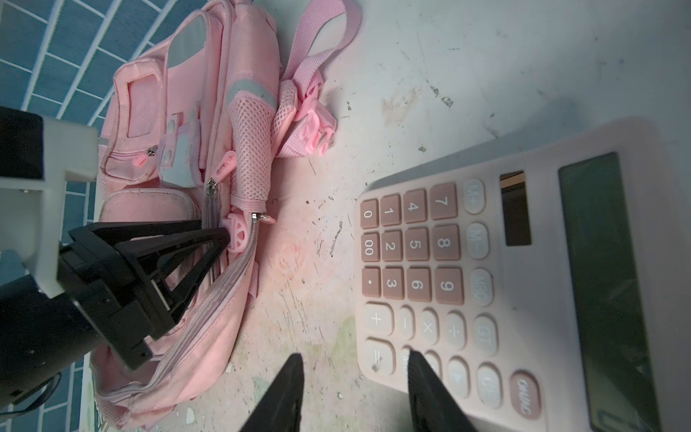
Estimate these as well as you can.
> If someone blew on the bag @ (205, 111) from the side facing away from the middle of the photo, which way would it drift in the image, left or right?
Right.
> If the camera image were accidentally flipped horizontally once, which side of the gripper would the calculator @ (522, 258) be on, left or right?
Left.
